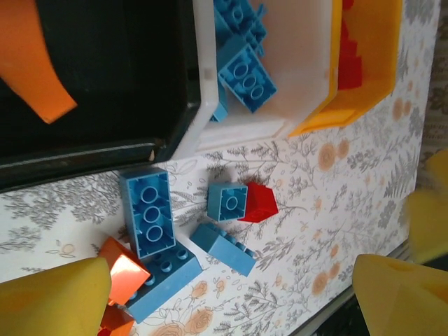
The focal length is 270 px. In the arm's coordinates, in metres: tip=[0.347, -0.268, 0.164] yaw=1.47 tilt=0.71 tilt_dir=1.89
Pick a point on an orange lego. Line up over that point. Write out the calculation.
Orange lego: pixel (30, 66)
Going straight down, the gripper lands at: (112, 188)
Gap right in the image ≈ -0.043 m
Gap up in the image ≈ 0.078 m
Image right, in the arm's axes = (cos(yaw), sin(yaw)) = (cos(1.47), sin(1.47)) = (0.101, 0.995)
Image up, in the arm's axes = (-sin(yaw), cos(yaw)) = (-0.995, 0.101)
Move = gap right * image right + gap up * image up = -0.043 * (0.101, 0.995) + 0.078 * (-0.995, 0.101) = (-0.082, -0.035) m
New position = tip + move = (0.347, -0.268) + (-0.082, -0.035) = (0.265, -0.303) m
Distance to move = sqrt((-0.082)^2 + (-0.035)^2) = 0.089 m
Lined up to begin with (within 0.02 m)? 0.089 >= 0.02, so no
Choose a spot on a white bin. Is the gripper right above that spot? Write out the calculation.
White bin: pixel (204, 77)
Going straight down, the gripper lands at: (112, 188)
Gap right in the image ≈ 0.034 m
Gap up in the image ≈ 0.073 m
Image right, in the arm's axes = (cos(yaw), sin(yaw)) = (cos(1.47), sin(1.47)) = (0.101, 0.995)
Image up, in the arm's axes = (-sin(yaw), cos(yaw)) = (-0.995, 0.101)
Move = gap right * image right + gap up * image up = 0.034 * (0.101, 0.995) + 0.073 * (-0.995, 0.101) = (-0.069, 0.041) m
New position = tip + move = (0.347, -0.268) + (-0.069, 0.041) = (0.278, -0.227) m
Distance to move = sqrt((-0.069)^2 + 0.041^2) = 0.080 m
Lined up (within 0.02 m)? 0.080 >= 0.02, so no
